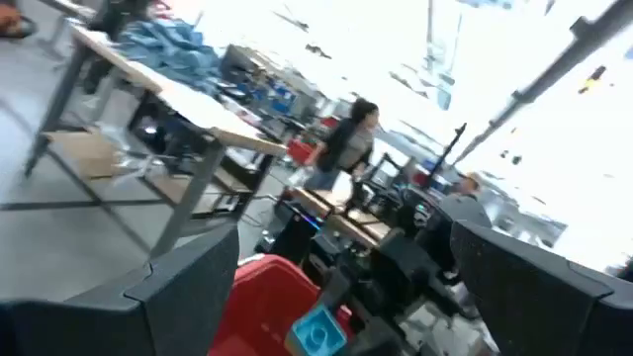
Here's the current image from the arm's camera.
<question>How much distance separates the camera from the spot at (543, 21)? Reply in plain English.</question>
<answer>I'd say 2.32m.</answer>
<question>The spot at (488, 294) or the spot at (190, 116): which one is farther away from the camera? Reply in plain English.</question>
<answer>Looks like the spot at (190, 116).</answer>
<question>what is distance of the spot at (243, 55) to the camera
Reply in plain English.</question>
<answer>The camera is 4.81m from the spot at (243, 55).</answer>
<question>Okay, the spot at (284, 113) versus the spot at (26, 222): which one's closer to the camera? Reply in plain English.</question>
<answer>Pretty sure it's the spot at (26, 222).</answer>
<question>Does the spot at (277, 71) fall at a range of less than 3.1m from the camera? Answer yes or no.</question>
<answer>no</answer>
